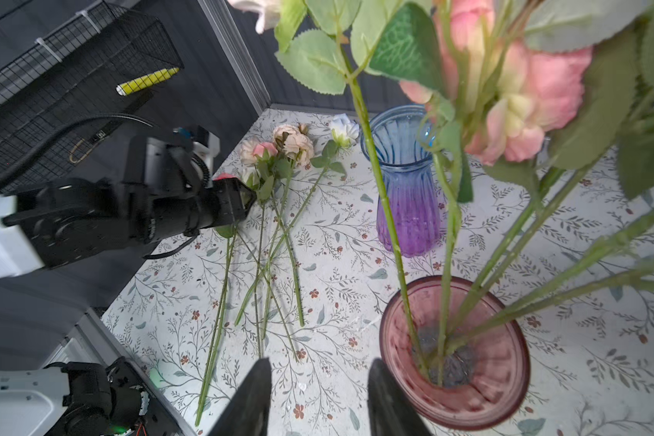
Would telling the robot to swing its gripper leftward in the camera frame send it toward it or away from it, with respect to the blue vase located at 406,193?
Away from it
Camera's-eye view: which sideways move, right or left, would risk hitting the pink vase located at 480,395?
Right
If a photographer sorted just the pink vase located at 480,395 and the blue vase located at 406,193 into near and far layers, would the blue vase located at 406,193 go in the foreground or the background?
The background
